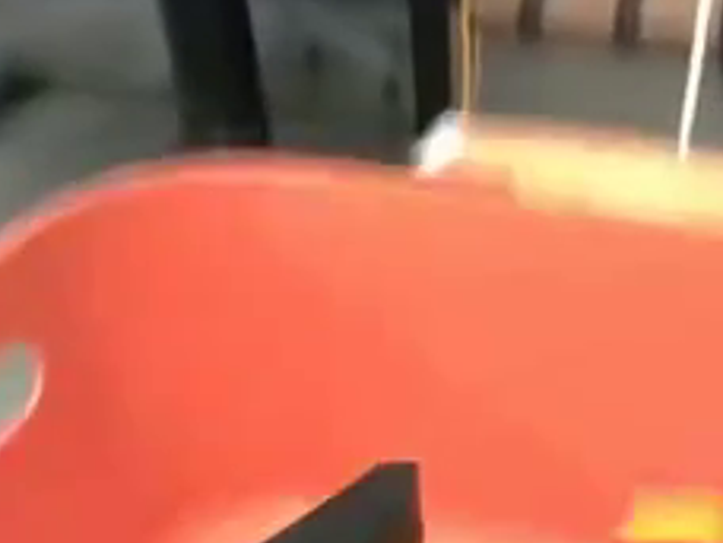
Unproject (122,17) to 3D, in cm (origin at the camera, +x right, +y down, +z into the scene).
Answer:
(-72.9, -78.1, 336.5)

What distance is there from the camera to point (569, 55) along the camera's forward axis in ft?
8.76

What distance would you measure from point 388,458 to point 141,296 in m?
0.09

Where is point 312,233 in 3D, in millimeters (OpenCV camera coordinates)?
(-13, -10, 289)

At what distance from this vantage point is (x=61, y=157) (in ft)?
8.50

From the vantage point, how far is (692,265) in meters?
0.25

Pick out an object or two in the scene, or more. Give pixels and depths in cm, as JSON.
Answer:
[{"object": "tub", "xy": [103, 363], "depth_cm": 28.9}]

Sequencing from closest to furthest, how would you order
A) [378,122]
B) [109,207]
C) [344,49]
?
[109,207] < [378,122] < [344,49]

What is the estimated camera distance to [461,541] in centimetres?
31.3

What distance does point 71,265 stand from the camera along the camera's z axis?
0.911 feet

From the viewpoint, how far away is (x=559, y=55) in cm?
267.5

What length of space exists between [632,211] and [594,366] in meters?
0.04

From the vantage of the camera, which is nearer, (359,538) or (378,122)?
(359,538)

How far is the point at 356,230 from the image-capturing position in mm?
284

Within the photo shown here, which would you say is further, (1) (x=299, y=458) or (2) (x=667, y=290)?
(1) (x=299, y=458)

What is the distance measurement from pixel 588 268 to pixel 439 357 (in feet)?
0.17

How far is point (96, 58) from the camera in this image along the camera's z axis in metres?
3.09
